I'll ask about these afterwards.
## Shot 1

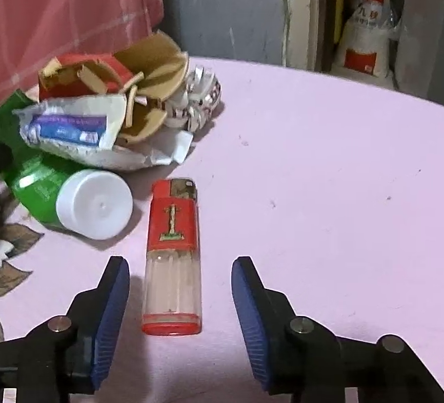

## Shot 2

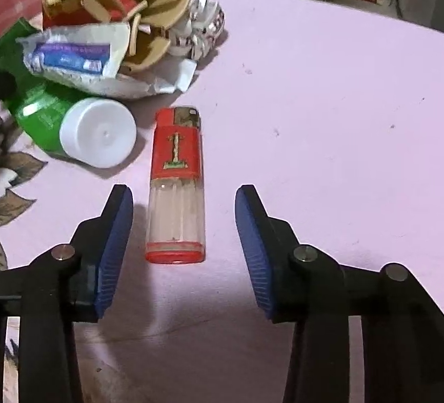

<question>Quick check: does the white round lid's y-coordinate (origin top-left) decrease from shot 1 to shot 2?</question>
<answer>yes</answer>
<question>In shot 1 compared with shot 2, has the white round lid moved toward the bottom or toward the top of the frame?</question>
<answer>toward the bottom</answer>
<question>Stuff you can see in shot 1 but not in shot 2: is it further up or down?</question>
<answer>up</answer>
